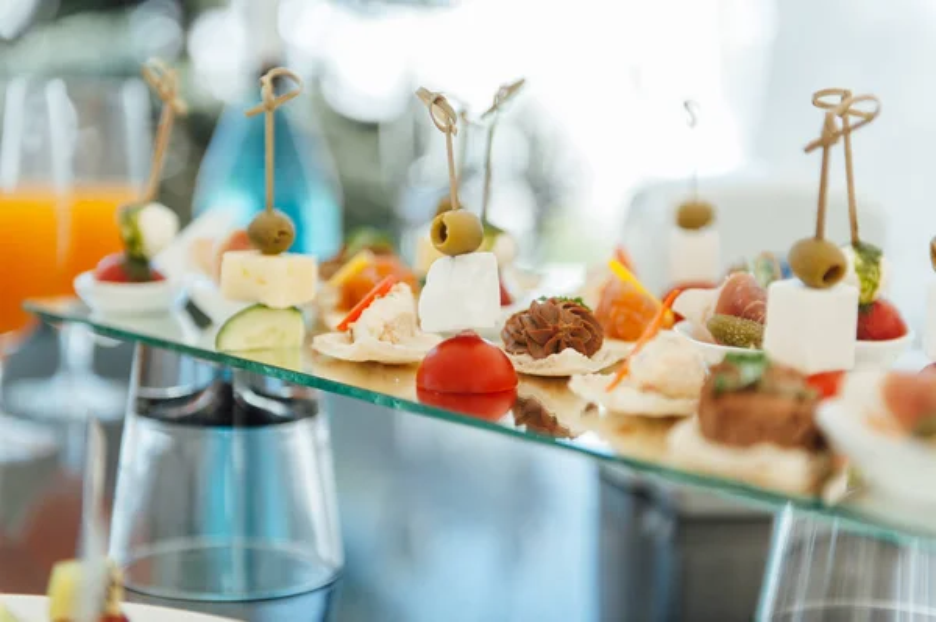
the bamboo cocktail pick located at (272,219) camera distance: 28.2 inches
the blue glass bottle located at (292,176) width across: 3.8 inches
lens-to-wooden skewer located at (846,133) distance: 23.7 inches
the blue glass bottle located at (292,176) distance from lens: 42.4 inches
